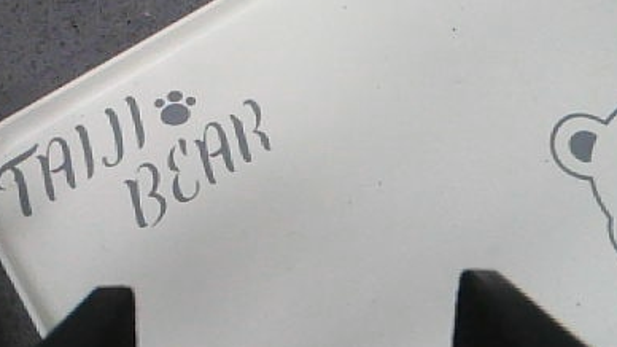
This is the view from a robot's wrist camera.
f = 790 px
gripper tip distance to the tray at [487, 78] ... 12.5 inches
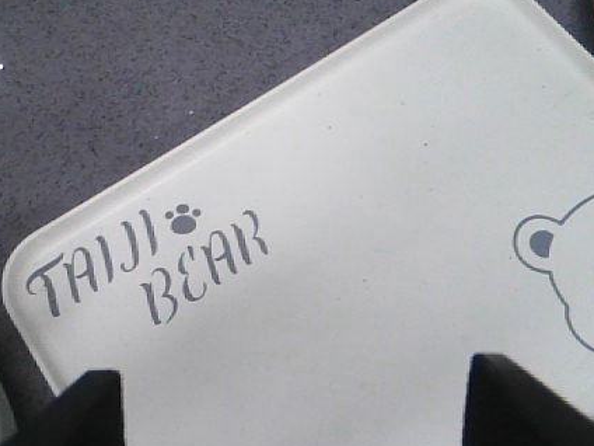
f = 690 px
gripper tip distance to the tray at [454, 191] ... 12.4 inches
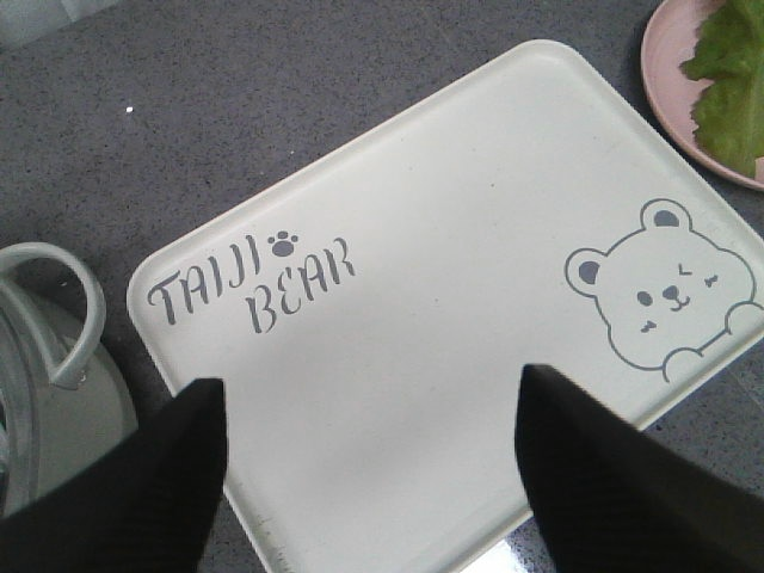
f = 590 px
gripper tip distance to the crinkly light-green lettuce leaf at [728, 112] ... 16.8 inches
